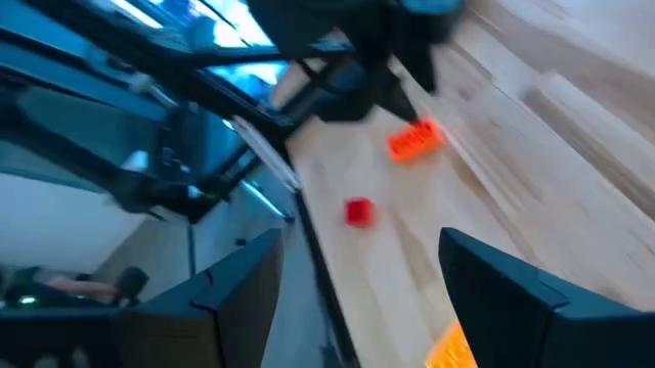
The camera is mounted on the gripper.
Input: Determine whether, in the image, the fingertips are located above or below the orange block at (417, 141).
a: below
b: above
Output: a
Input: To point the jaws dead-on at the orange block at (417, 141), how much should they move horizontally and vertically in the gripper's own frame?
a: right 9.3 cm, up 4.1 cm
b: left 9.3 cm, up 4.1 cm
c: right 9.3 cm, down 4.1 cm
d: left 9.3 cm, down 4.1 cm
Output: c
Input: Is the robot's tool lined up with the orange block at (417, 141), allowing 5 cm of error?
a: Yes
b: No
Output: b
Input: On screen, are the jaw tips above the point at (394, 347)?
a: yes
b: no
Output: a
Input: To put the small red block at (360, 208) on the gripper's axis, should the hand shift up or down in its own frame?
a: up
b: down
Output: b
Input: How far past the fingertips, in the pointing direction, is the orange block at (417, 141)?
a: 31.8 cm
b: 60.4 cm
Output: a
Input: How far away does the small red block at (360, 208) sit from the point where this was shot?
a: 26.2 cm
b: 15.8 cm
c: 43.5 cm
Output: c
